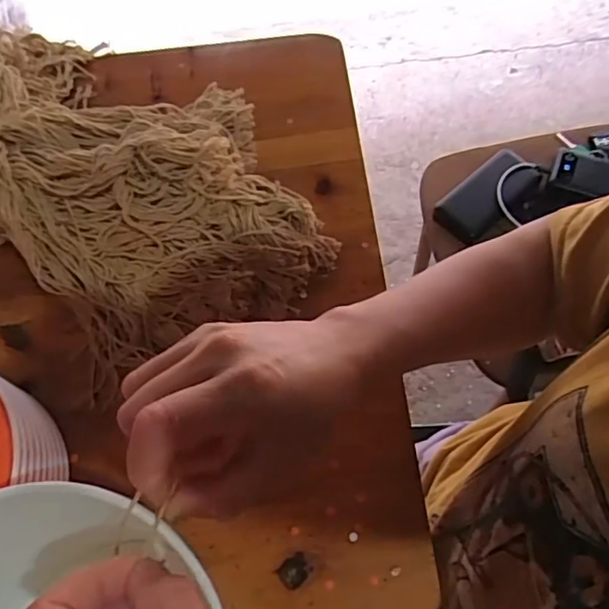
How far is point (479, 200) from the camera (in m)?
0.796
